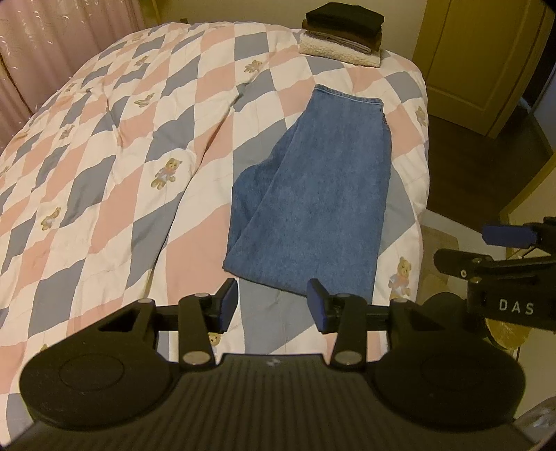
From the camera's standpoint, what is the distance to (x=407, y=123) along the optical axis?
0.549 m

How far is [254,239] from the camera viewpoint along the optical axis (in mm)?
396

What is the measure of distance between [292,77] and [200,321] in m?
0.738

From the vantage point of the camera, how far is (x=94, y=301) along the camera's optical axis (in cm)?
37.3

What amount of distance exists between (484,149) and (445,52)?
742 mm

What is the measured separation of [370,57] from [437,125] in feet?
3.567

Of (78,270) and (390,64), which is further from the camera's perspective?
(390,64)

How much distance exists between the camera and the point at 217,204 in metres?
0.449

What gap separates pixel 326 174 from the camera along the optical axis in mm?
458

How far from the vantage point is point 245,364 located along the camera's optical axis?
0.060m

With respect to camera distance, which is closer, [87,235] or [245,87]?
[87,235]

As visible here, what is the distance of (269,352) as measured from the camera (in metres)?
0.329

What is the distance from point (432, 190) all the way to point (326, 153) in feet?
3.210

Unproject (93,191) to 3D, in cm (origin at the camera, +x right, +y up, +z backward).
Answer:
(-41.2, 7.0, -49.3)

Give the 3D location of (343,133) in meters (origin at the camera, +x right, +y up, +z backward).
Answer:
(0.144, 0.180, -0.498)

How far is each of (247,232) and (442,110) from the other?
1.769m

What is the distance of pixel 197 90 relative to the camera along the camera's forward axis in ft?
2.127

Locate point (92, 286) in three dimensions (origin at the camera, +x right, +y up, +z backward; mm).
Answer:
(-334, -121, -388)

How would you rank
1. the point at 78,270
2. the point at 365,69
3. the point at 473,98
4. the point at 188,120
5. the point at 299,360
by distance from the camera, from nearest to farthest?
1. the point at 299,360
2. the point at 78,270
3. the point at 188,120
4. the point at 365,69
5. the point at 473,98

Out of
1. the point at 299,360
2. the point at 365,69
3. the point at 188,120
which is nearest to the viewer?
the point at 299,360

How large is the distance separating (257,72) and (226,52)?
0.151m

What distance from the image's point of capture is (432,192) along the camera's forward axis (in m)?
1.141

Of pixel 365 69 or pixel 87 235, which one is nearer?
pixel 87 235
